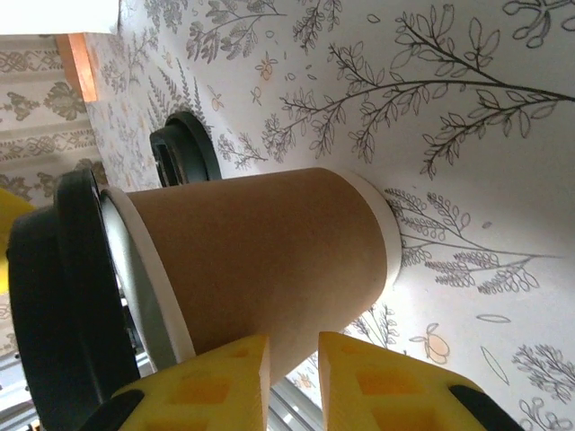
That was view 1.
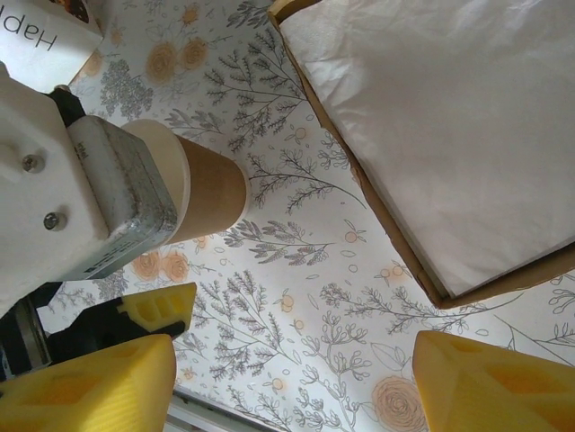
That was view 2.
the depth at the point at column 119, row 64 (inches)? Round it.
15 inches

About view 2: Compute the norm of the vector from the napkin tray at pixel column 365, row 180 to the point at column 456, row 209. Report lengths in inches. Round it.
2 inches

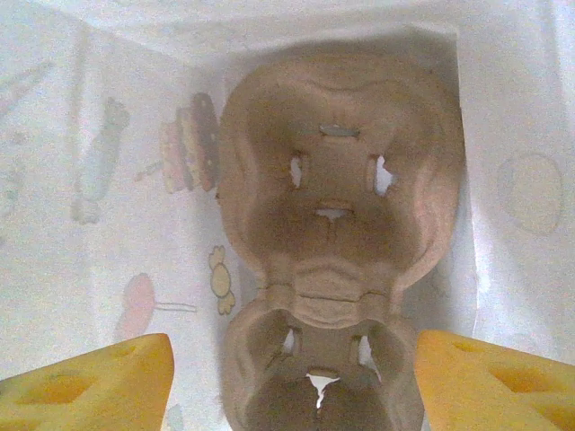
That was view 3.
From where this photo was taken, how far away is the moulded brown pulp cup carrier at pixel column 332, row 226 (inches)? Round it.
7 inches

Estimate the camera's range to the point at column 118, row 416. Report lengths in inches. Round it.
3 inches

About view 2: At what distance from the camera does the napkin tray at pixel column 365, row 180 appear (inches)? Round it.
8 inches

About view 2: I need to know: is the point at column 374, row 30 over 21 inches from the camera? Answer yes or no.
No

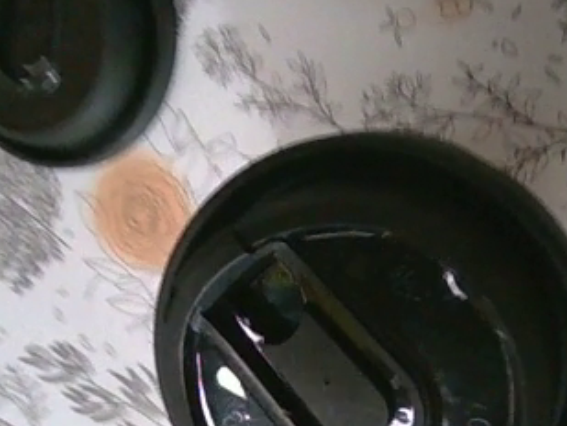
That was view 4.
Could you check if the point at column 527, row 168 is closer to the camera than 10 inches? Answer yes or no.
Yes

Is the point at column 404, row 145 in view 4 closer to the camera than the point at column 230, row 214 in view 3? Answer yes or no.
Yes

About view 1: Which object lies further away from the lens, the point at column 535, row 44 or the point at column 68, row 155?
The point at column 68, row 155

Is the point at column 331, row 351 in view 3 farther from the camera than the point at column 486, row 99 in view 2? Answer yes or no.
Yes

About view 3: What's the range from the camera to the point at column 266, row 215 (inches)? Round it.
7 inches

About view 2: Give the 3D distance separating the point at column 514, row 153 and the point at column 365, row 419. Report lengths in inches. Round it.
8 inches

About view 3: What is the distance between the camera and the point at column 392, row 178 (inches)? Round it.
7 inches

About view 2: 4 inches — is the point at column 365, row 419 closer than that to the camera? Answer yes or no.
No

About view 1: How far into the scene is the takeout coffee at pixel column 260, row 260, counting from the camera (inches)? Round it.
4 inches

